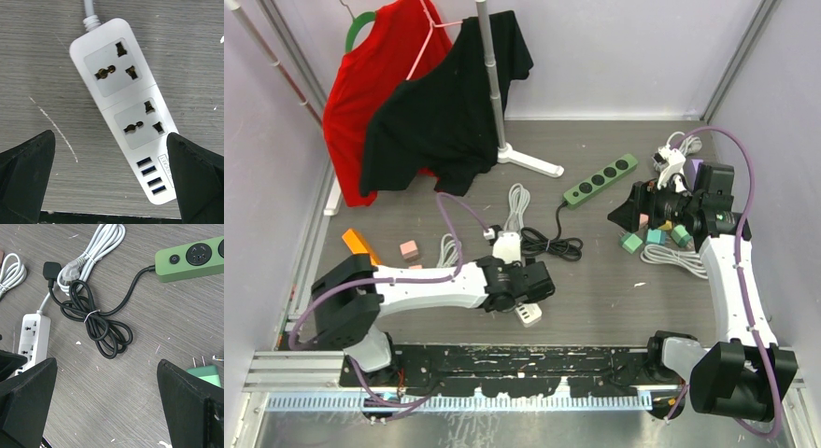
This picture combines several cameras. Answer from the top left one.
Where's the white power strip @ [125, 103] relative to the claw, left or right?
Right.
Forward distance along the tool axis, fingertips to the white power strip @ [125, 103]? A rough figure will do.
Approximately 1 in.
